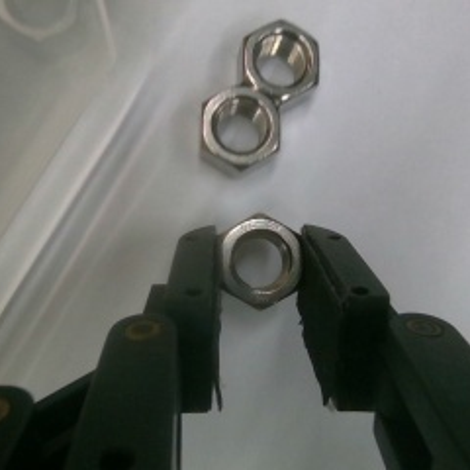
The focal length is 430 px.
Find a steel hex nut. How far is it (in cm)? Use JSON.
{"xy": [281, 42], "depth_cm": 11.4}
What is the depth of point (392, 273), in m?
0.122
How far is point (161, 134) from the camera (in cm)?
11.7
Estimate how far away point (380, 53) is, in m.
0.125
